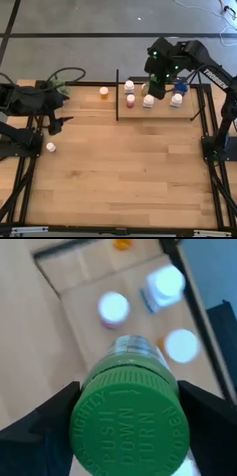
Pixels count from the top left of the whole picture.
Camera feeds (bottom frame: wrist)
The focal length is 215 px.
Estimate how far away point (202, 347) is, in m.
0.358
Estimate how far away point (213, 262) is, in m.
1.235
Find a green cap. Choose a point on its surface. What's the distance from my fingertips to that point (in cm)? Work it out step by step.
Where the fingertips would meet: pixel (125, 393), depth ~ 10.9 cm
Green cap: pixel (125, 420), depth ~ 7.4 cm
Ahead = object depth - fingertip depth = 7.4 - 10.9 = -3.5 cm
Right of the fingertips ~ -0.3 cm
Down from the fingertips ~ 0.4 cm
Total distance = sqrt(ahead**2 + right**2 + down**2) = sqrt((-3.5)**2 + (-0.3)**2 + 0.4**2) = 3.5 cm
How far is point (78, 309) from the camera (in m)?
0.357
